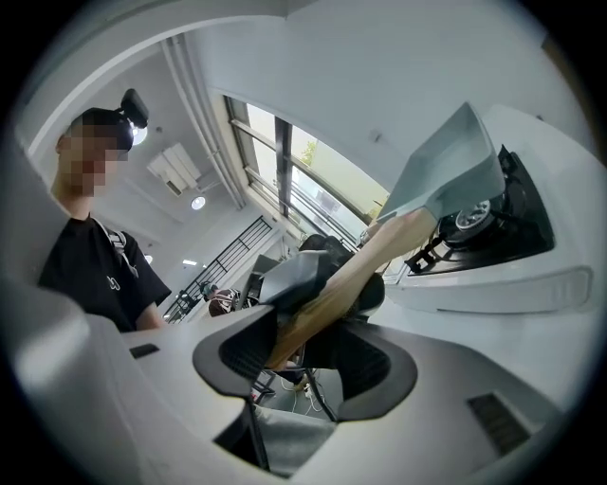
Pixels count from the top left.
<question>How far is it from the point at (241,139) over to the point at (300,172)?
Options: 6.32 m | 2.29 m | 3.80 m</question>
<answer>2.29 m</answer>
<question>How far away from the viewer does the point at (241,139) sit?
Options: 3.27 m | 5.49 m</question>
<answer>3.27 m</answer>
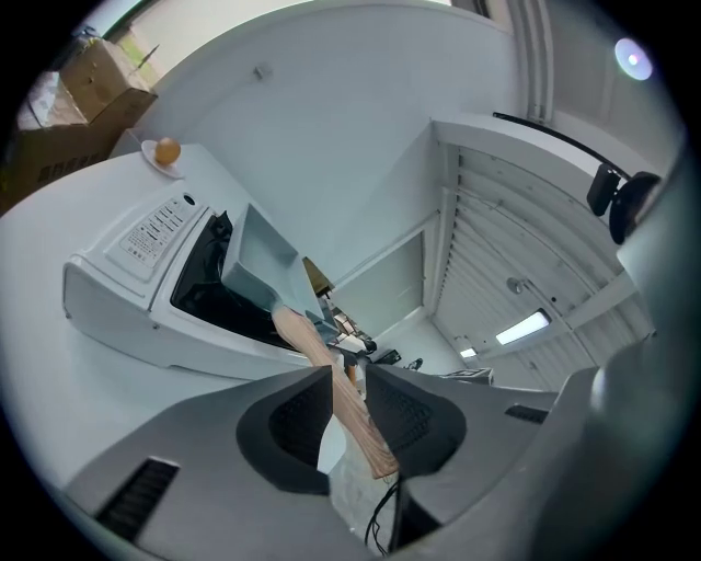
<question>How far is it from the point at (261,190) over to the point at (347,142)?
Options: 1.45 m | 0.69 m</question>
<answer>0.69 m</answer>
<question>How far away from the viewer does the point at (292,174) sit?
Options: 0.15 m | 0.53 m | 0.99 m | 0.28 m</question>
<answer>0.99 m</answer>
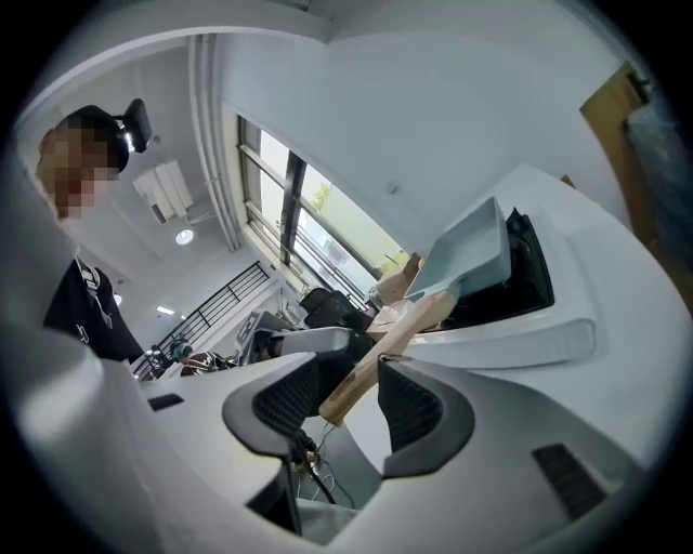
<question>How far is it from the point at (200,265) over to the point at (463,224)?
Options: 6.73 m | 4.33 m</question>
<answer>6.73 m</answer>
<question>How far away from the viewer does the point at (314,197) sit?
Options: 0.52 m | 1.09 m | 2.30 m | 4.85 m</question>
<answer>2.30 m</answer>
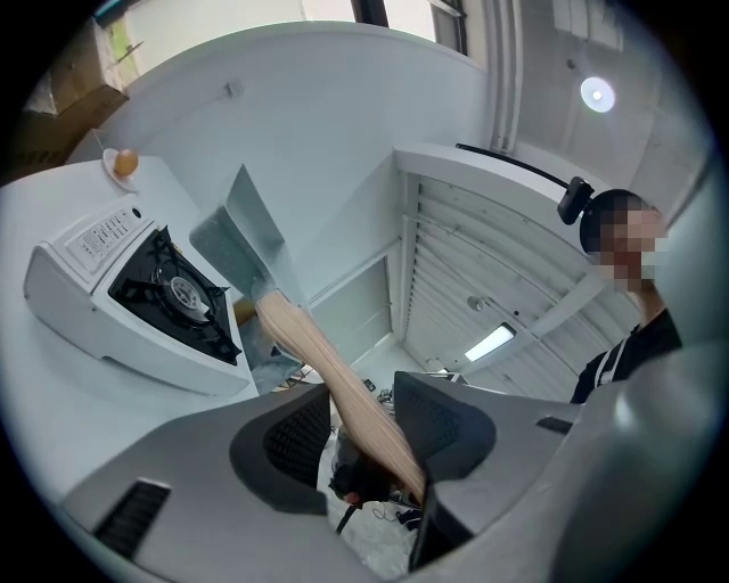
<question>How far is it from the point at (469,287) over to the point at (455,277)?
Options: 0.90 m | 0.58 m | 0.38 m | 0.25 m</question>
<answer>0.25 m</answer>
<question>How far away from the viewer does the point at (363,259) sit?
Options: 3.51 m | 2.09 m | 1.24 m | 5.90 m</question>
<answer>2.09 m</answer>
